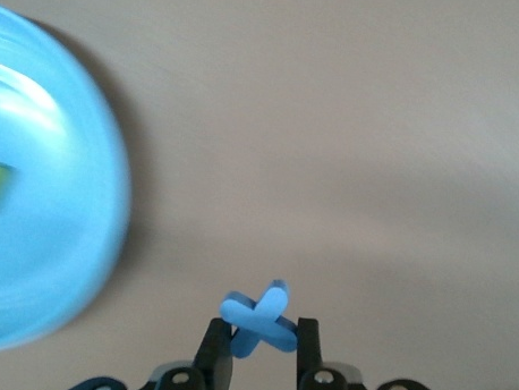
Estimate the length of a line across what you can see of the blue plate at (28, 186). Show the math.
True size ~ 17.8 cm
Edges: (26, 20), (26, 340)
Apparent size = 340 - 20 = 320 px
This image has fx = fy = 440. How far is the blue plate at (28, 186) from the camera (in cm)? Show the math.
Distance from the camera = focal length * true size / apparent size = 440 * 17.8 / 320 = 24.5 cm
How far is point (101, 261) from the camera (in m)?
0.26
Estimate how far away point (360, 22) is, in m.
0.25
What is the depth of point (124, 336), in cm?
28.0
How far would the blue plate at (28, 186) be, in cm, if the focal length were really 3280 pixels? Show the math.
Distance from the camera = focal length * true size / apparent size = 3280 * 17.8 / 320 = 182.4 cm
